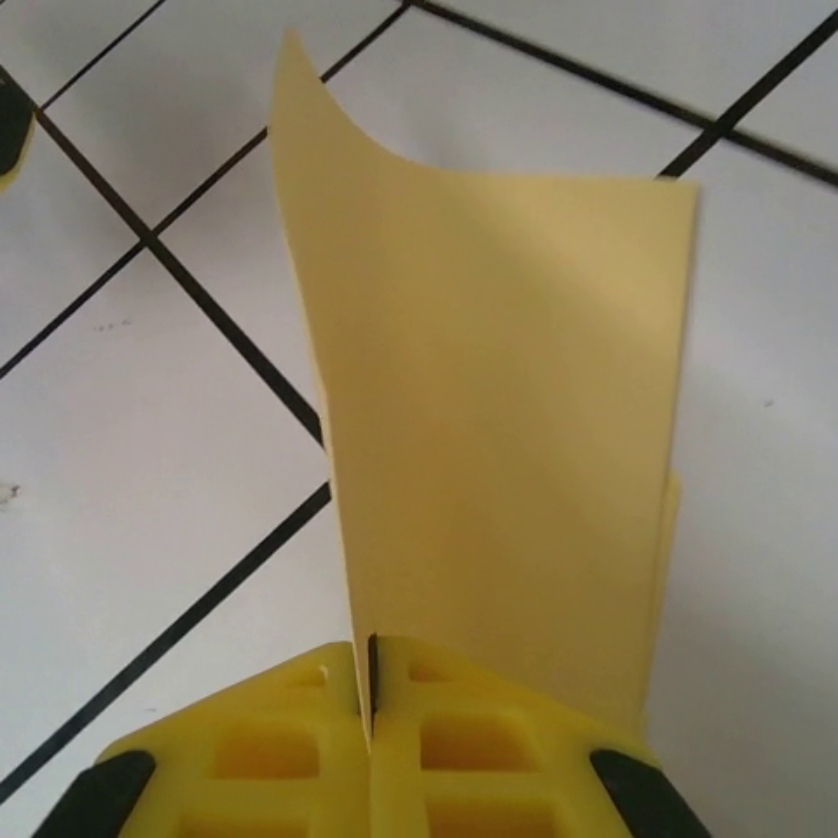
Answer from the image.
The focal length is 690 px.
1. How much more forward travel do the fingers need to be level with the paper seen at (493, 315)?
About 6.3 centimetres along the axis.
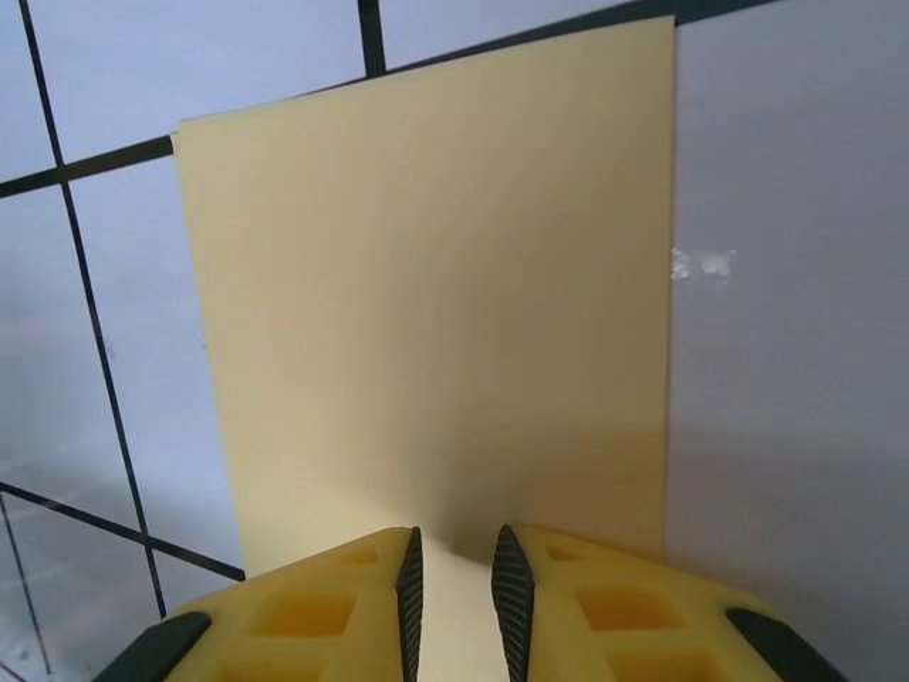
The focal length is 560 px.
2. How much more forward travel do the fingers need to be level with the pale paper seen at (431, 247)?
About 1.7 centimetres along the axis.
